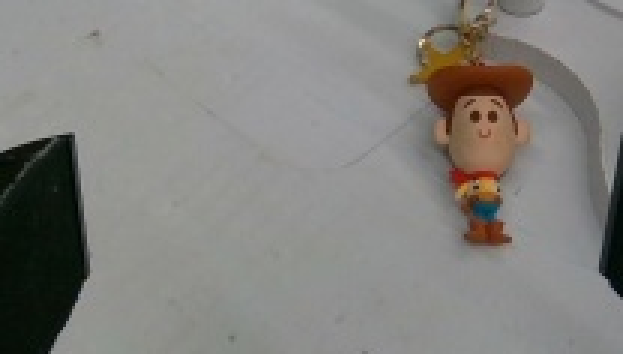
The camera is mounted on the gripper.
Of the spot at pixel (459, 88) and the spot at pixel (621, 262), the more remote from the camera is the spot at pixel (459, 88).
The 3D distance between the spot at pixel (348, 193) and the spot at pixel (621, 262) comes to 16.0 cm.
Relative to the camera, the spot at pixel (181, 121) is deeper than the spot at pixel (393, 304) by 6.1 cm.
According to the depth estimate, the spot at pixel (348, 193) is 25.7 cm from the camera.
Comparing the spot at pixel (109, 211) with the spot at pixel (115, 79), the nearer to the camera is the spot at pixel (109, 211).
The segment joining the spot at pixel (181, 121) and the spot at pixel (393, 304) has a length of 12.6 cm.
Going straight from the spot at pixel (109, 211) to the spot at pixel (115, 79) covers 8.0 cm.
